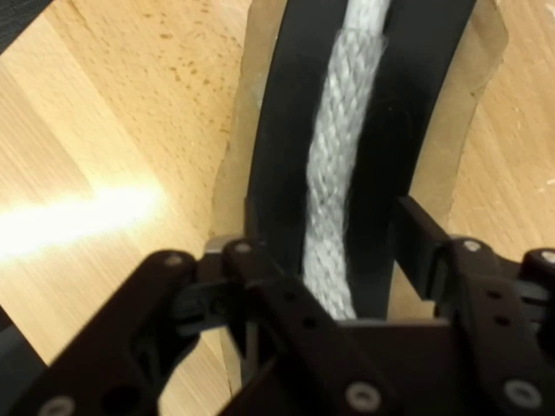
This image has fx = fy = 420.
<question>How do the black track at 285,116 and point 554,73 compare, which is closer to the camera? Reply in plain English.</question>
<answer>The black track at 285,116 is closer.</answer>
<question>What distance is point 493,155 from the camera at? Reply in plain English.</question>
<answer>8.8 in or so.</answer>
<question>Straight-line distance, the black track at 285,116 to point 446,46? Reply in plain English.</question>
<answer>~2.5 in</answer>
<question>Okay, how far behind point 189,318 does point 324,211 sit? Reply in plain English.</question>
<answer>Approximately 2.1 in.</answer>
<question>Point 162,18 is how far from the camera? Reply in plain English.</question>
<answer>Its depth is about 9.2 in.</answer>
